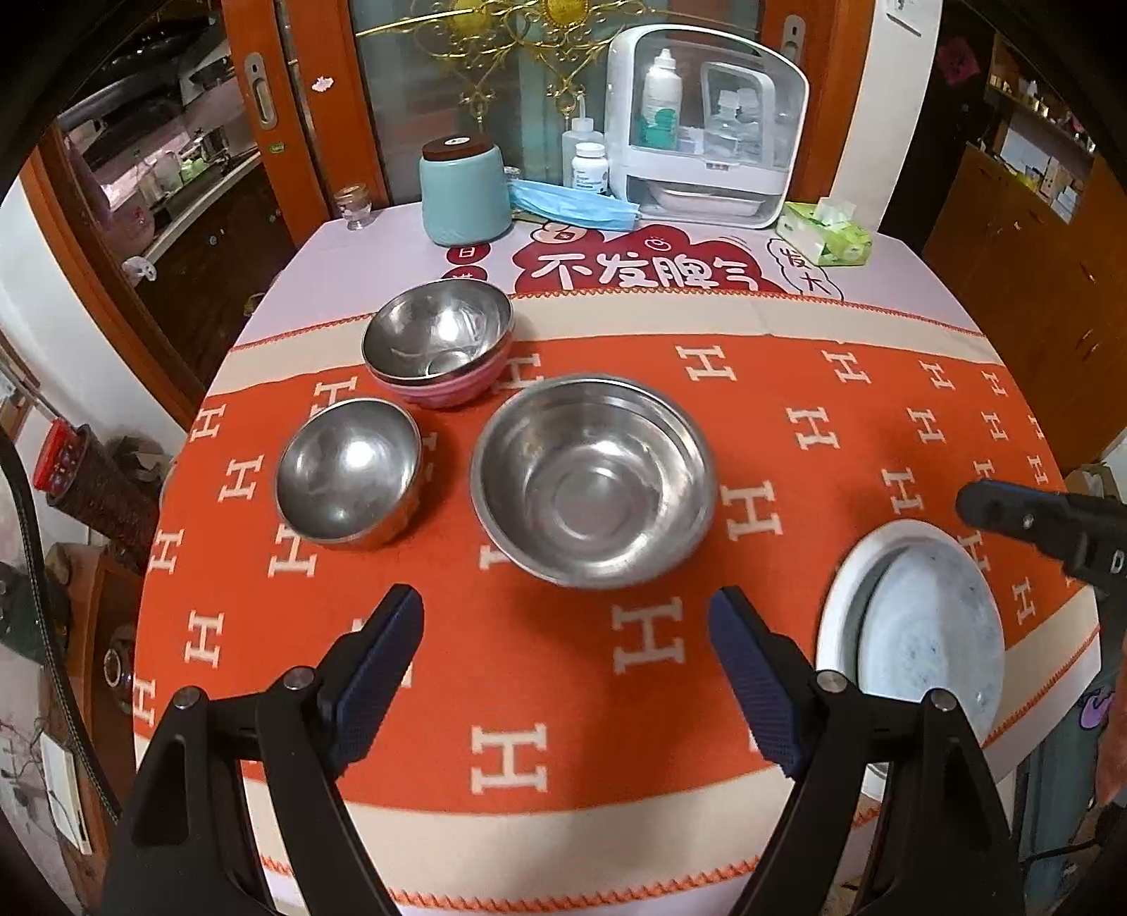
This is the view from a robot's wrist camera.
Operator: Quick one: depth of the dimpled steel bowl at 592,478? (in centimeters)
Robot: 31.4 centimeters
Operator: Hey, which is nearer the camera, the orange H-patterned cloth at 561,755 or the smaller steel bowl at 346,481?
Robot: The orange H-patterned cloth
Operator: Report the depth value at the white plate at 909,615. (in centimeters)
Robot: 23.9 centimeters
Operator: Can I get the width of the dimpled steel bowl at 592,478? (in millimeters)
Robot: 151 millimeters
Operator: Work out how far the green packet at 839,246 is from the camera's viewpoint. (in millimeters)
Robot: 453 millimeters
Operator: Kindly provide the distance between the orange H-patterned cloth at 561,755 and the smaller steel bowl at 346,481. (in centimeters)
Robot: 23.1 centimeters
